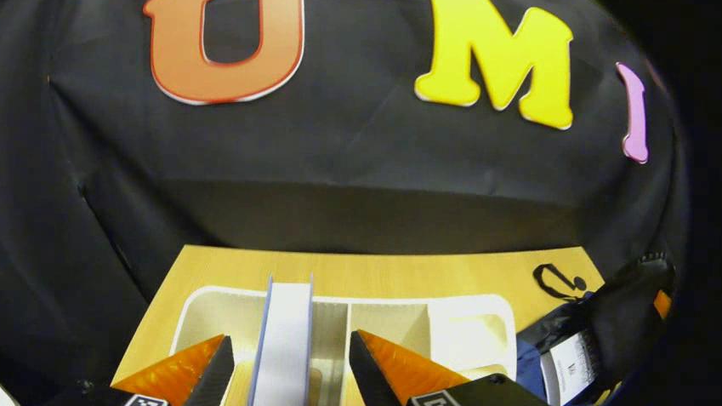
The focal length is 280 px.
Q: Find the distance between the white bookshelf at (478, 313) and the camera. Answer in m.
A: 0.23 meters, roughly.
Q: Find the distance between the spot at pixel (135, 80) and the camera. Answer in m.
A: 0.29 meters, roughly.
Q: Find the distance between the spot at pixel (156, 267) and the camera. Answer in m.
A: 0.51 meters, roughly.
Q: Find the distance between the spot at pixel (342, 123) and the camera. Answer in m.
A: 0.40 meters, roughly.
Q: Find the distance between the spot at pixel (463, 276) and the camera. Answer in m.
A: 0.52 meters, roughly.
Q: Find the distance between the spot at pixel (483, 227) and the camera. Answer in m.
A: 0.54 meters, roughly.
